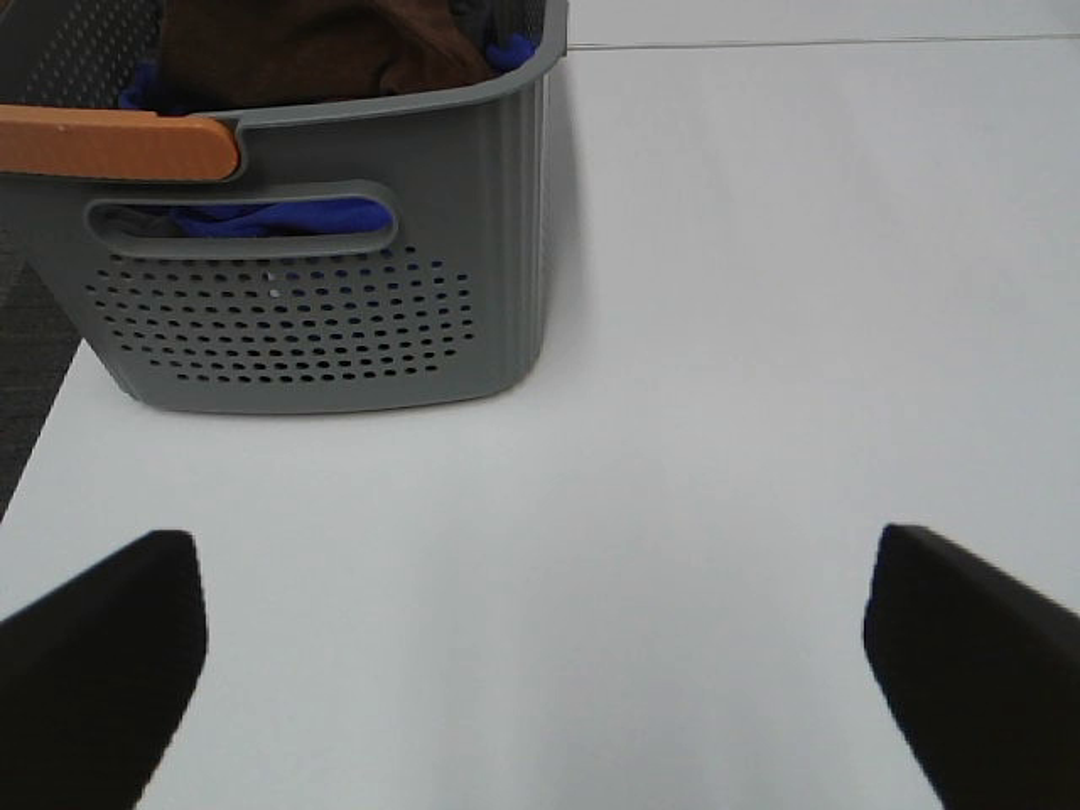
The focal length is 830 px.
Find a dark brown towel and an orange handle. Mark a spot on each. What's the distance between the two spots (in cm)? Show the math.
Dark brown towel: pixel (323, 49), depth ≈ 48.3 cm
Orange handle: pixel (112, 142), depth ≈ 30.0 cm
Gap across the image ≈ 10.7 cm
Depth gap = 48.3 - 30.0 = 18.3 cm
Straight-line distance = √(gap across the image² + depth gap²) = √(10.7² + 18.3²) = 21.2 cm
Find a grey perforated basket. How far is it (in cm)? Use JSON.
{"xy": [323, 321], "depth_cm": 39.1}
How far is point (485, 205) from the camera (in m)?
0.35
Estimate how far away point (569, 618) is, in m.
0.38
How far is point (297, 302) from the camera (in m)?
0.38
